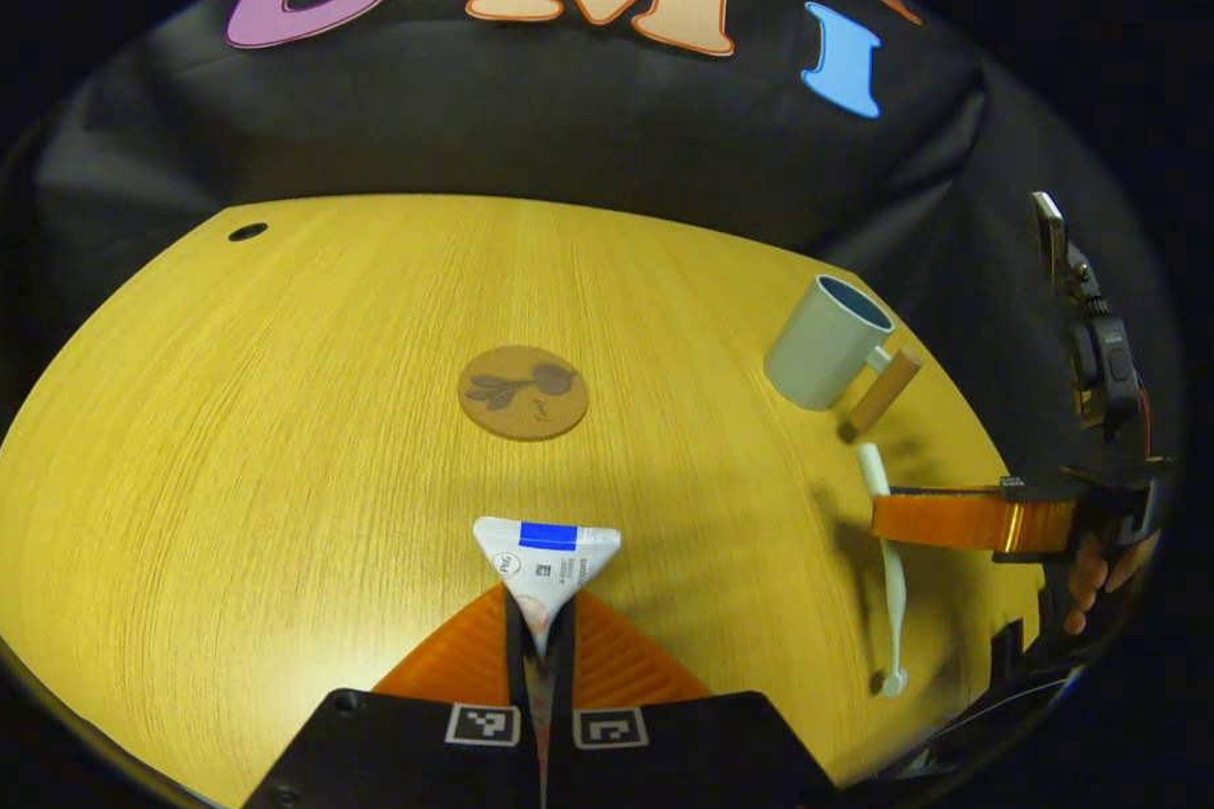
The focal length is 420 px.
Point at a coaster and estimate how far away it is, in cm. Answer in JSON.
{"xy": [523, 394], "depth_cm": 26.3}
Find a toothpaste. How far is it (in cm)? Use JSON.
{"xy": [545, 556], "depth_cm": 13.3}
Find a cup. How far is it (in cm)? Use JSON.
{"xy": [829, 344], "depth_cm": 25.7}
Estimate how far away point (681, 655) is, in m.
0.165
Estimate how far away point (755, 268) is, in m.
0.495
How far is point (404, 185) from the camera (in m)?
0.468
